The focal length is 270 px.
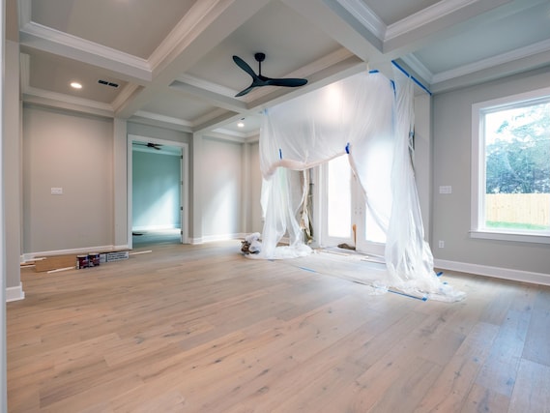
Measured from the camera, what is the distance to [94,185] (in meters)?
5.19

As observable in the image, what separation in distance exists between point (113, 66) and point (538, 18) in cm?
474

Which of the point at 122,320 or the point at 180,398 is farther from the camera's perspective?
the point at 122,320

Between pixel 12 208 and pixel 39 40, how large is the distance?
1.87 metres

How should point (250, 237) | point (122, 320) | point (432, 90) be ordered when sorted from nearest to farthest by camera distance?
point (122, 320) < point (432, 90) < point (250, 237)

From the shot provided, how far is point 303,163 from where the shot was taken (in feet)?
13.3

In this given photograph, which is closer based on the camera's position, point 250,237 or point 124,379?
point 124,379

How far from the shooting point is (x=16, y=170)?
103 inches

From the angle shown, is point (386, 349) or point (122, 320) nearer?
point (386, 349)

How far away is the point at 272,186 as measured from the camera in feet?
15.3

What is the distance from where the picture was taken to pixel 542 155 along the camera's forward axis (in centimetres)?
337

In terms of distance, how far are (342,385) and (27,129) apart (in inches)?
237

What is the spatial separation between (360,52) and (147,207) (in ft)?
29.6

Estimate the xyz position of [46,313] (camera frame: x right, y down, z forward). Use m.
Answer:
(-2.05, 0.96, 2.33)

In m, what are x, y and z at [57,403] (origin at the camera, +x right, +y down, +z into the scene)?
(-1.08, 0.98, 1.29)

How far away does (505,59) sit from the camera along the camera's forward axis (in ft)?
11.0

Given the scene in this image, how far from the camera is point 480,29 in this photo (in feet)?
9.48

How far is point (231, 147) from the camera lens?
7234 millimetres

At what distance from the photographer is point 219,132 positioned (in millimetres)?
6751

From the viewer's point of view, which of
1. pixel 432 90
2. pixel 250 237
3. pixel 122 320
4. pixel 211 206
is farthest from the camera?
pixel 211 206

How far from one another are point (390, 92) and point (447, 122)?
129 cm

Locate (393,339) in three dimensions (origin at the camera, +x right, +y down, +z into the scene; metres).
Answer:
(0.87, 0.98, 1.98)

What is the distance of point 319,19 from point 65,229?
17.8 feet
